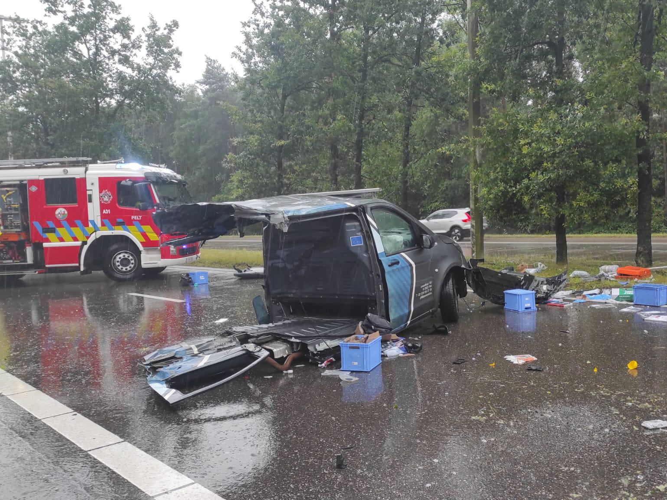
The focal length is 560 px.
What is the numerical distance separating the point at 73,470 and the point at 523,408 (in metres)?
3.23

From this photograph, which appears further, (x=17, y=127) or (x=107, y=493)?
(x=17, y=127)

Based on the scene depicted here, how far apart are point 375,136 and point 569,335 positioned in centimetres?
1586

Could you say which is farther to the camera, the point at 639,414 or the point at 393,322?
the point at 393,322

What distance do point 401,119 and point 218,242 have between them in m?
14.7

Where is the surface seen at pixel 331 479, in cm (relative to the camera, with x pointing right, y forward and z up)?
(-1, 332, -137)

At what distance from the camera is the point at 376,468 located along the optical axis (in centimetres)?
342

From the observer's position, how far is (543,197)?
39.9ft

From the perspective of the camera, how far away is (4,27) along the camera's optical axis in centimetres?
2705

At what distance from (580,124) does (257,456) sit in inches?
411

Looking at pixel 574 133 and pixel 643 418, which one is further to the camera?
pixel 574 133

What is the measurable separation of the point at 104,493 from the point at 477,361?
372 cm

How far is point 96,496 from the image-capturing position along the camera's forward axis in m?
3.20

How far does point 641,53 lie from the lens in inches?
459

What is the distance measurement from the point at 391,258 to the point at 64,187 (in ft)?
33.8

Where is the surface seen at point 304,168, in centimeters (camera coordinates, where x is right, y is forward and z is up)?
(-132, 2514, 368)

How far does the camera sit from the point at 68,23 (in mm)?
25494

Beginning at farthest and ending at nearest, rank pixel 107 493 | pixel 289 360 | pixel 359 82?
1. pixel 359 82
2. pixel 289 360
3. pixel 107 493

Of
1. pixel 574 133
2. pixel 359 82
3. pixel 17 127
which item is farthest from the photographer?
pixel 17 127

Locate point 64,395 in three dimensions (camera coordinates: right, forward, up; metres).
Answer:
(-2.45, 5.11, -1.33)

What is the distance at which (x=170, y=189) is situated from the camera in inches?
557

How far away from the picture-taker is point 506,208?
13.0 m

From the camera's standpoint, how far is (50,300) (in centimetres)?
1128
